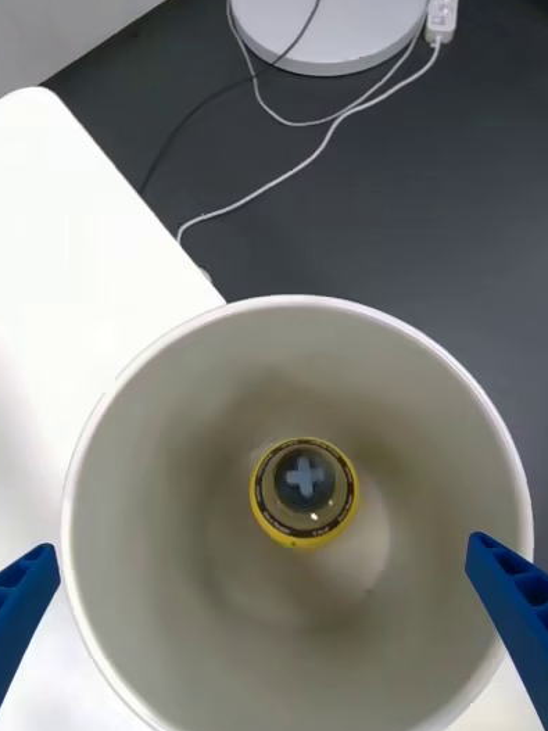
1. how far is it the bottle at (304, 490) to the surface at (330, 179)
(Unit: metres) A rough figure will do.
Around 1.31 m.
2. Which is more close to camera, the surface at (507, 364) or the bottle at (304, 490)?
The bottle at (304, 490).
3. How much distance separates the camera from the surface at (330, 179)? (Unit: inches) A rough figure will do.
Around 57 in.
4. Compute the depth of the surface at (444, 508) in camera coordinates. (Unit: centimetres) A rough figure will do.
Around 33 cm.
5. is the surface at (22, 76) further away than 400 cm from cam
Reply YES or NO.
NO.
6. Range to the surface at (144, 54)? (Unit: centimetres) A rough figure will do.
Around 163 cm.
